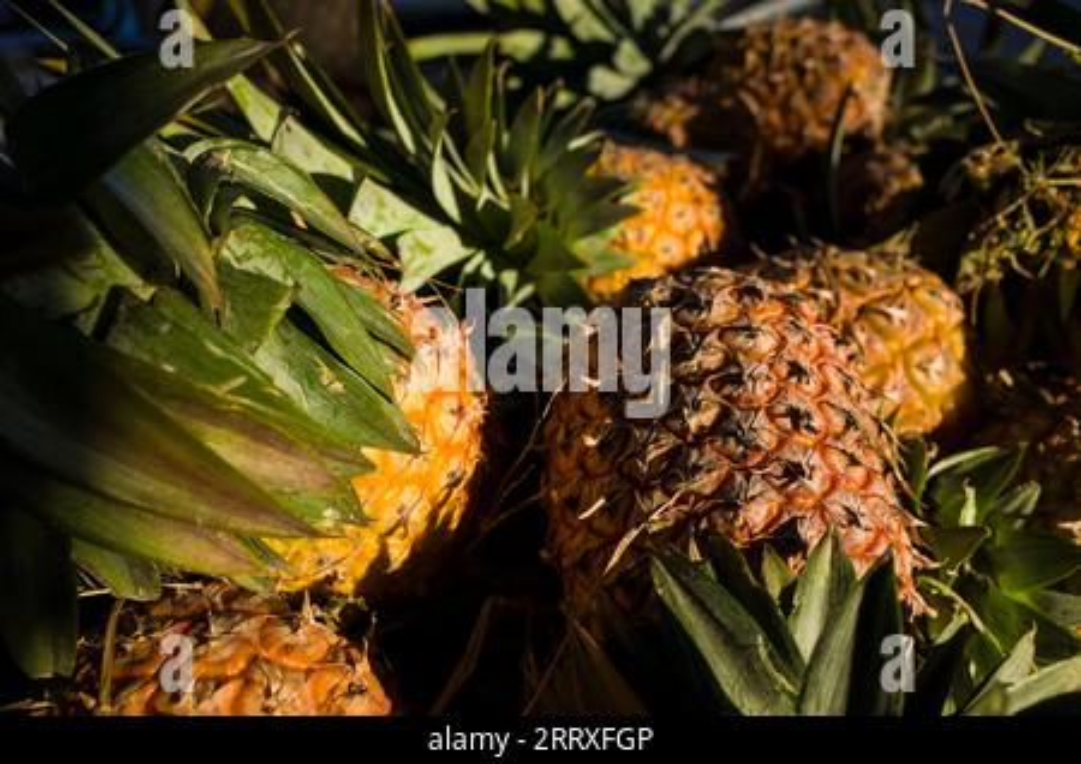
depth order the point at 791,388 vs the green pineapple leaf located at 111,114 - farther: point at 791,388
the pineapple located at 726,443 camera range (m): 0.55
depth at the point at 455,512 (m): 0.61
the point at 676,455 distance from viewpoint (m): 0.55
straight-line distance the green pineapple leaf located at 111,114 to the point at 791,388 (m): 0.23
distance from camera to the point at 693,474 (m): 0.54
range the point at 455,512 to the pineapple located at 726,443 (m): 0.12
